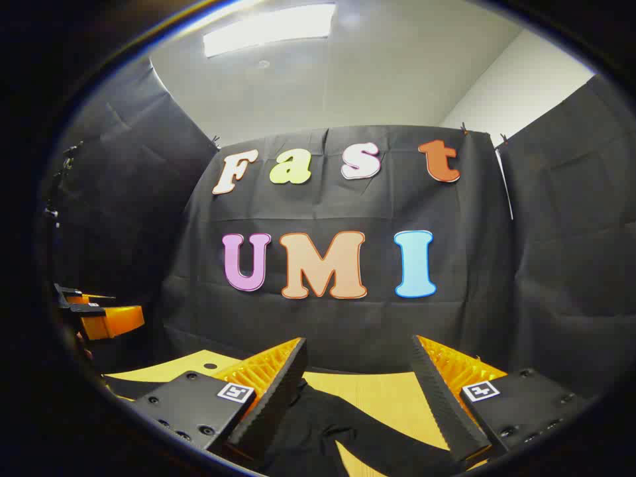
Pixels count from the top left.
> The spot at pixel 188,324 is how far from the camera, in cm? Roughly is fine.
Roughly 98 centimetres.
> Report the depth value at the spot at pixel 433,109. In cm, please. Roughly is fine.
176 centimetres, roughly.
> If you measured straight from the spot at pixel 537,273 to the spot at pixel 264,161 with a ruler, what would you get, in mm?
Roughly 1465 millimetres in a straight line.
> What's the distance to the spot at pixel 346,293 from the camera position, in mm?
820 millimetres from the camera.
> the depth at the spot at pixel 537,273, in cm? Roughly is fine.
Roughly 52 centimetres.
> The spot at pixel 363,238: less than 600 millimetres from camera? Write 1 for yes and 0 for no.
0
